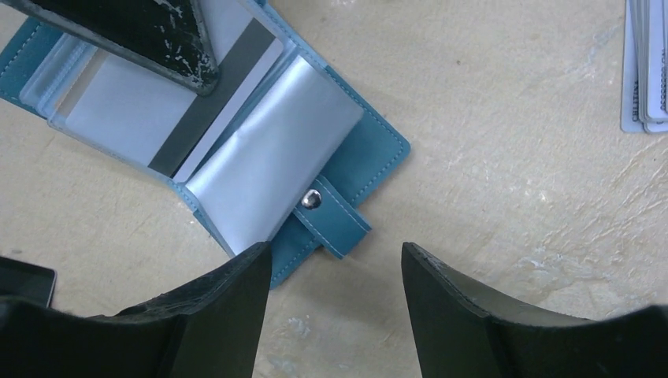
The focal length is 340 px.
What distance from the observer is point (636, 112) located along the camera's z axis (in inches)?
5.91

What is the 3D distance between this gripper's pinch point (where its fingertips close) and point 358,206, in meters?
0.03

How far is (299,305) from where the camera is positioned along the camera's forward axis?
179 millimetres

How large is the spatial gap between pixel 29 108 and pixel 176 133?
0.175ft

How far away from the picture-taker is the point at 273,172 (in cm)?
16.2

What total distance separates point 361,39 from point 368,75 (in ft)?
0.06

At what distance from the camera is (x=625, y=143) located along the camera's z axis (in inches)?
6.01

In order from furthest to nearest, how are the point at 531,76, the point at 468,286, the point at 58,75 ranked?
the point at 531,76
the point at 58,75
the point at 468,286

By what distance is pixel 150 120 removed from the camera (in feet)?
0.49

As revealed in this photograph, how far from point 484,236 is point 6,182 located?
0.881ft

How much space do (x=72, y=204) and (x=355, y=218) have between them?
0.545 ft

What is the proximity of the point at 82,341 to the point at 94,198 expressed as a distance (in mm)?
181

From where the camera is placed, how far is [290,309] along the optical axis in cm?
18.0

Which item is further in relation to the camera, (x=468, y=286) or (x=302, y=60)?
(x=302, y=60)

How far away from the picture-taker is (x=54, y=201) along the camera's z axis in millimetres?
195

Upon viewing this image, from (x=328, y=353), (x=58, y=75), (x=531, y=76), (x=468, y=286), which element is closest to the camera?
(x=468, y=286)

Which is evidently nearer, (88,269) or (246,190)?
(246,190)

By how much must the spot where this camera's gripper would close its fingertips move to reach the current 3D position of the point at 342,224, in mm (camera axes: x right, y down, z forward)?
(3, -12, 3)

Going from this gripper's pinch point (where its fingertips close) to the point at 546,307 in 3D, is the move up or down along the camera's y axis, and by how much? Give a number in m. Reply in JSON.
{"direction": "down", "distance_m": 0.028}

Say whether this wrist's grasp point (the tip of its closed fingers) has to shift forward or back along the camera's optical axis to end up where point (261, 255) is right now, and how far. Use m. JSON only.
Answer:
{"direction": "back", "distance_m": 0.021}

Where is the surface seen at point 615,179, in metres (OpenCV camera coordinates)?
(0.126, -0.006, 0.154)

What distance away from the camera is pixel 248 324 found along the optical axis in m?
0.11

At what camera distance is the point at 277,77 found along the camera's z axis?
0.526 feet

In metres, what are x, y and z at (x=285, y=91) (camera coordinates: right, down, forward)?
(-0.025, -0.047, 0.159)

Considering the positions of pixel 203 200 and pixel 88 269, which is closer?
pixel 203 200

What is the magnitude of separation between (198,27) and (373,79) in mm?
79

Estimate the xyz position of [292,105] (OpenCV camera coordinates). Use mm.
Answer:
(-22, -41, 159)
